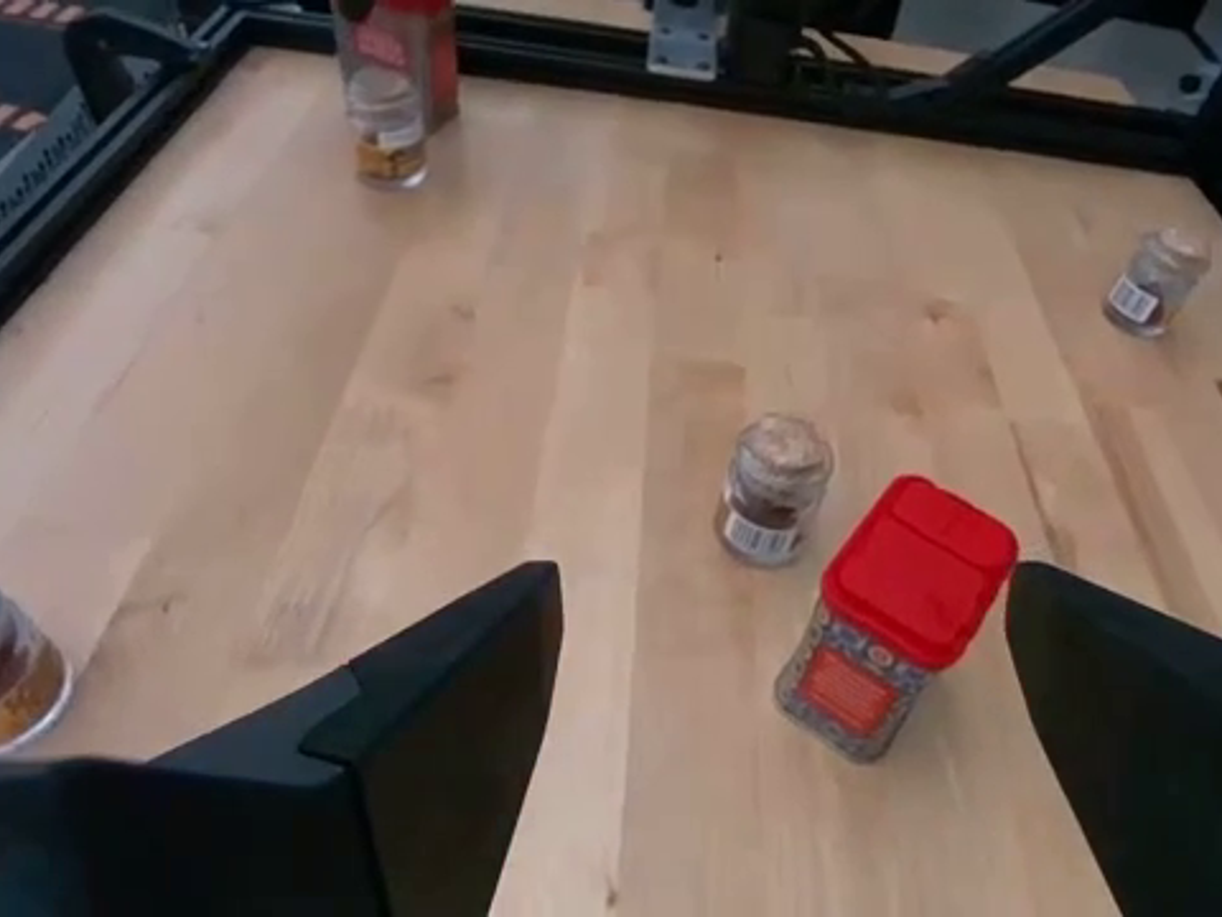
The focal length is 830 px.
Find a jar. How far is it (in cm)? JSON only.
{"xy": [782, 462], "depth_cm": 31.2}
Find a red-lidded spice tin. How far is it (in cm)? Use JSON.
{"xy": [917, 571], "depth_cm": 25.6}
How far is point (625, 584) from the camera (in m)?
0.333
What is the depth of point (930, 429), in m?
0.419
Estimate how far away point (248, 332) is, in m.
0.395
